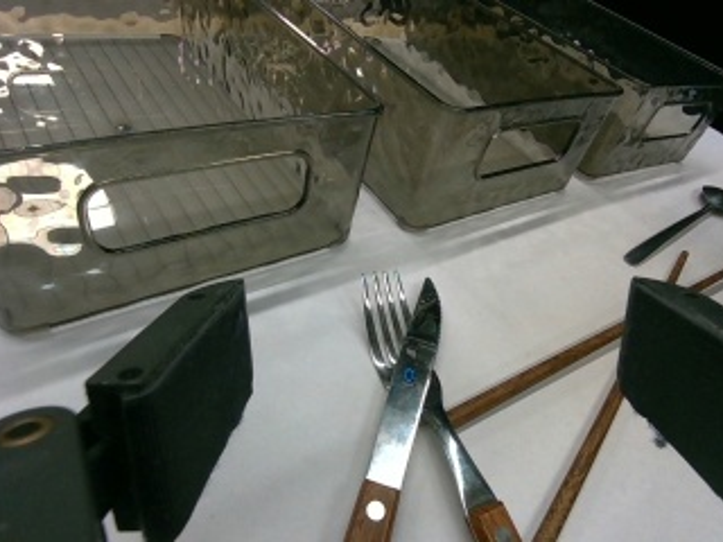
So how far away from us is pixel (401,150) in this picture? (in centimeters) 25.6 centimeters
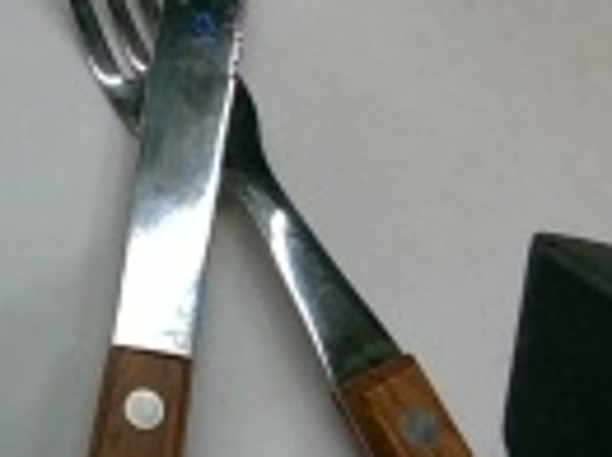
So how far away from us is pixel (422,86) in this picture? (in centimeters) 20.3 centimeters
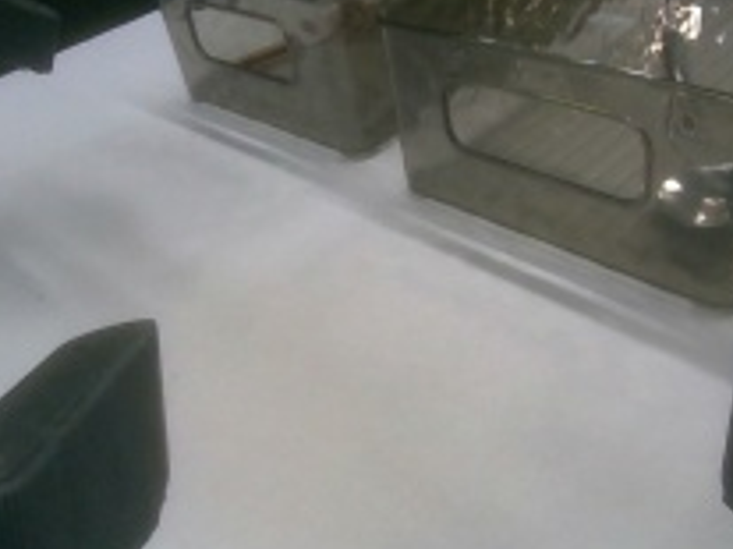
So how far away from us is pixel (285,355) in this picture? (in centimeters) 27.0 centimeters
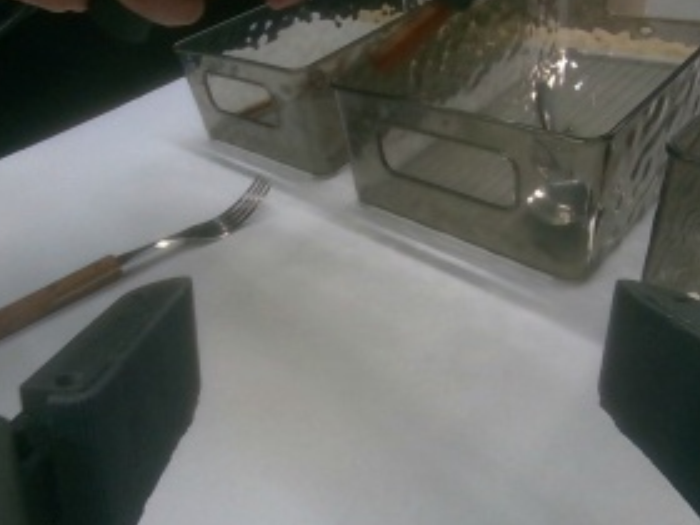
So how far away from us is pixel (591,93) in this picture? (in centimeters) 39.5 centimeters
